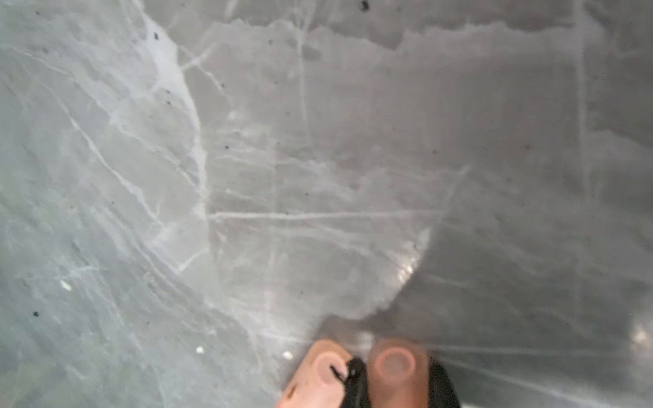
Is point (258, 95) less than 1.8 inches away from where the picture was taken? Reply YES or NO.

NO

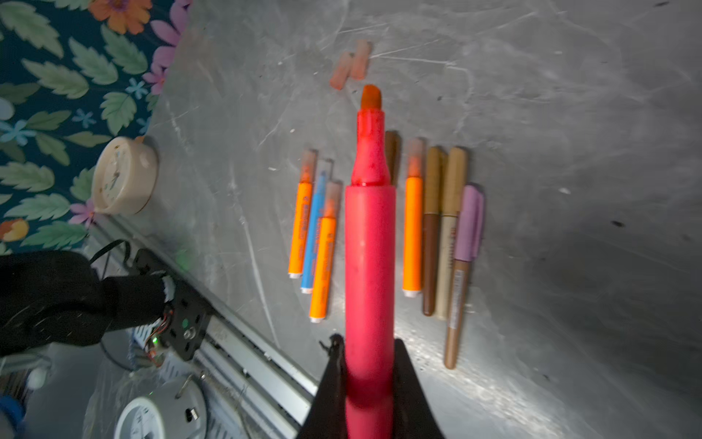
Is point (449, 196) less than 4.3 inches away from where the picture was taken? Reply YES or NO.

NO

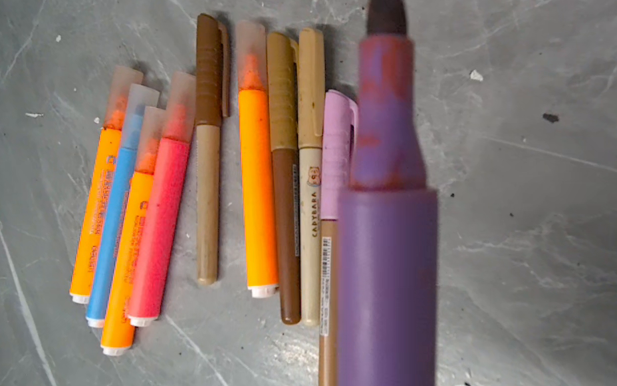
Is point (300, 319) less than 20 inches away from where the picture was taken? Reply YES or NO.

YES

